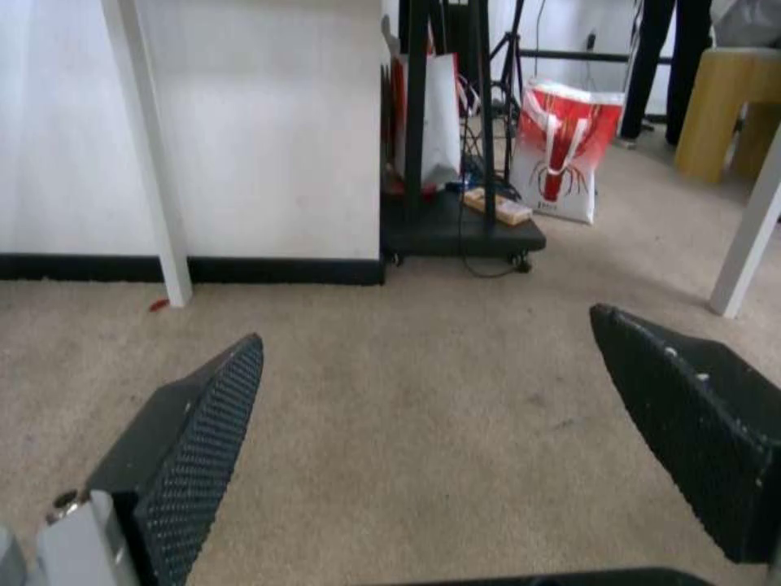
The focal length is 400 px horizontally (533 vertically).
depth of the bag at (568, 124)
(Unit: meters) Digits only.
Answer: 1.21
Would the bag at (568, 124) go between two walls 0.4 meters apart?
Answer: Yes.
